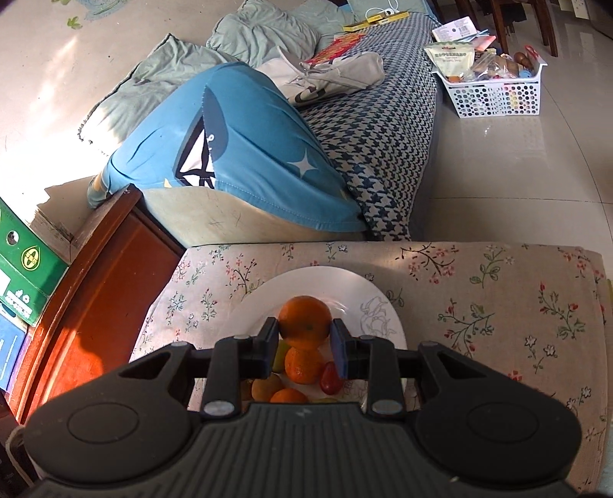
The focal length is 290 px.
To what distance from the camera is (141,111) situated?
54.6cm

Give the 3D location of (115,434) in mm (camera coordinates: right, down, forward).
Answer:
(-38, 36, 40)

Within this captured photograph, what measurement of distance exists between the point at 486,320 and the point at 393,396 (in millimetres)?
166

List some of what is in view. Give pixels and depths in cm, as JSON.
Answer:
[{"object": "white plate", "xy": [345, 283], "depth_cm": 25.2}, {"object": "blue cloth", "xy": [245, 153], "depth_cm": 24.2}, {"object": "small red fruit", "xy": [329, 379], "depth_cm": 19.9}, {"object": "white basket", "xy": [494, 91], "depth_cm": 68.1}]

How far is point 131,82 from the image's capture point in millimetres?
570

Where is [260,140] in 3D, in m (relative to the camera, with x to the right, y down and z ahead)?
(-0.037, -0.102, 0.234)

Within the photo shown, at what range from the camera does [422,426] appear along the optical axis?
48 millimetres

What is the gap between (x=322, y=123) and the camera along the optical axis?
0.41 metres

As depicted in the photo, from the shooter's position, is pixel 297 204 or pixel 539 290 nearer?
pixel 539 290

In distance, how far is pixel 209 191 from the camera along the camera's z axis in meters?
0.32

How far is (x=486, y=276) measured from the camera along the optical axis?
197 mm

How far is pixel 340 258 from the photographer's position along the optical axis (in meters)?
0.28

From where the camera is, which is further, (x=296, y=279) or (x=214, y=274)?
(x=214, y=274)

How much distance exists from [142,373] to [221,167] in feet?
0.77

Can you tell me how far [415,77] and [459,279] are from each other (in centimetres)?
65.1

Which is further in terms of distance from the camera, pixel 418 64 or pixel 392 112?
pixel 418 64

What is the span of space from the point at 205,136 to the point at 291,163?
88mm

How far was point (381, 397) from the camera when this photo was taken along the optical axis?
0.06 metres
